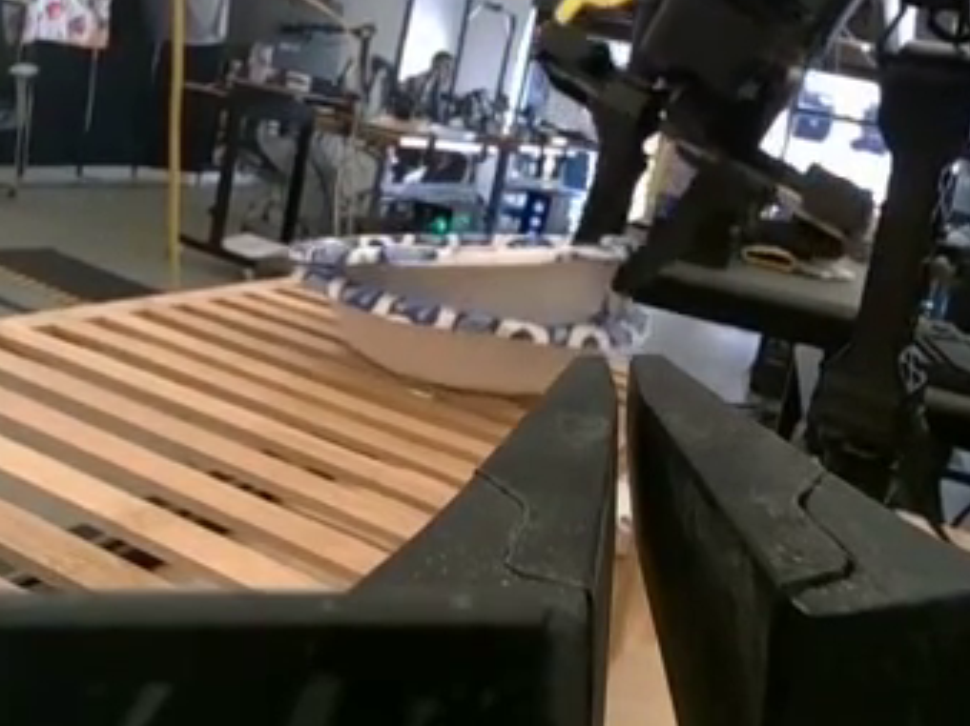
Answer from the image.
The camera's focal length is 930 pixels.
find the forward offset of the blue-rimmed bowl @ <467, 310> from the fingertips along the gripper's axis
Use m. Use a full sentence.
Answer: To be level with the blue-rimmed bowl @ <467, 310>, the gripper must still advance 0.283 m.
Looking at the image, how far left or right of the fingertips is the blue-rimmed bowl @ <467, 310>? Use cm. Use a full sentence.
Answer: Lining my fingers up with the blue-rimmed bowl @ <467, 310> takes a sideways move of 4.7 cm left.
